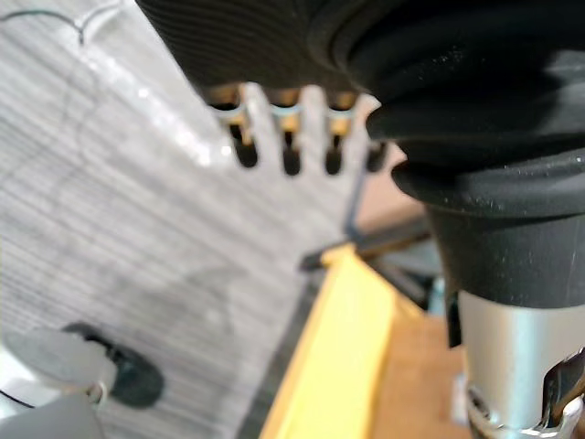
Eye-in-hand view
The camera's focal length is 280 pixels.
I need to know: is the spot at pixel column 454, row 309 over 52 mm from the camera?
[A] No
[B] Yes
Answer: B
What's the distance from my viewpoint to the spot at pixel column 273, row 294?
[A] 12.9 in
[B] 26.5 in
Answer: B
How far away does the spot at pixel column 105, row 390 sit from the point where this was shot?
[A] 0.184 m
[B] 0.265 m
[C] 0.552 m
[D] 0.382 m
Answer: B
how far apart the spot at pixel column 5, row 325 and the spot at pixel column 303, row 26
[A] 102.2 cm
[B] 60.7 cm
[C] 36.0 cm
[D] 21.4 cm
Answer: B
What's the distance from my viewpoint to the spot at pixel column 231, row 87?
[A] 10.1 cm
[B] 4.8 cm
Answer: A
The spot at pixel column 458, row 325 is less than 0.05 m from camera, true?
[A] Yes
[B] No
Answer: B
